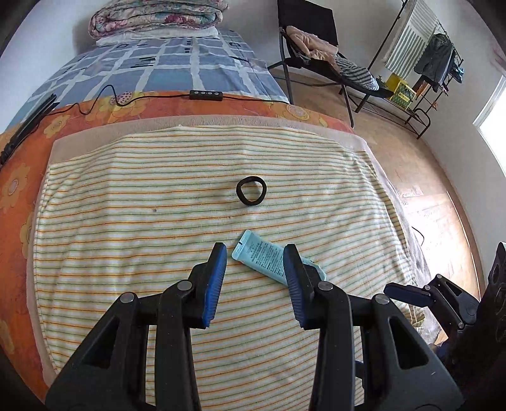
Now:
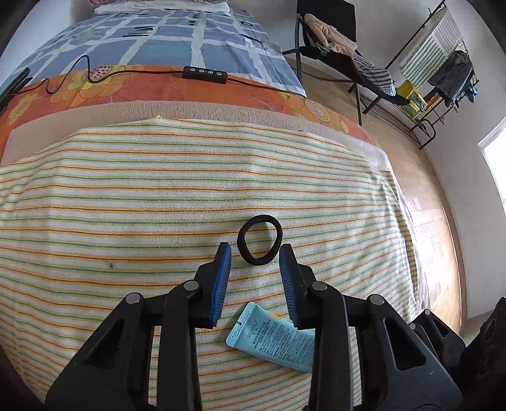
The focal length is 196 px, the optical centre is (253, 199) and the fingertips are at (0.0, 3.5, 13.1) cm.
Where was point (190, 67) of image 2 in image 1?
[194, 90]
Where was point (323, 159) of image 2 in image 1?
[297, 144]
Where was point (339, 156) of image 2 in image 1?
[312, 141]
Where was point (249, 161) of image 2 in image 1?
[242, 148]
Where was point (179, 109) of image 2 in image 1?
[192, 120]
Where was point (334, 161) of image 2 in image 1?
[308, 145]
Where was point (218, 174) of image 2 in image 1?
[222, 156]
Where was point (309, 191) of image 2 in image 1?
[286, 165]
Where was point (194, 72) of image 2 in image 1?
[197, 94]
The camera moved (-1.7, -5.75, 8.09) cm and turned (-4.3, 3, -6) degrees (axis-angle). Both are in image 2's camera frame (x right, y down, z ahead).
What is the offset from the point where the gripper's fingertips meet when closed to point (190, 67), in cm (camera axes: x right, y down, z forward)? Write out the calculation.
Same point in image 1: (194, 90)
Lens distortion: too large to triangulate
Depth ≈ 22.8 cm
Right of the camera ≈ -9.2 cm
Down from the camera ≈ -19.4 cm
From the fingertips = (right, down, depth) - fingertips = (-9.2, -19.4, 22.8) - (0.0, 3.5, 13.1) = (-9.2, -22.9, 9.7) cm
If I closed now, would that point be between the fingertips? no
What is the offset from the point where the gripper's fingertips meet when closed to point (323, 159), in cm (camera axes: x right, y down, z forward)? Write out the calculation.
Same point in image 1: (297, 144)
Lens distortion: small
Corrected for the turn = (297, 144) rotated by (4.3, -3, 6) degrees = (294, 133)
Parallax in x = 294 - 323 = -29 px
Pixels from centre = 294 - 253 = 41 px
Depth = (focal length × move right - pixels from centre × move ahead) / parallax = (196 × (-1.7) - 41 × 8.09) / (-29) = (-333.2 - 331.69) / (-29) = -664.89 / (-29) = 22.9 cm
Right of the camera ≈ 8.7 cm
Down from the camera ≈ -5.0 cm
From the fingertips = (right, down, depth) - fingertips = (8.7, -5.0, 22.9) - (0.0, 3.5, 13.1) = (8.7, -8.5, 9.8) cm
If I closed now, would that point be between the fingertips? no
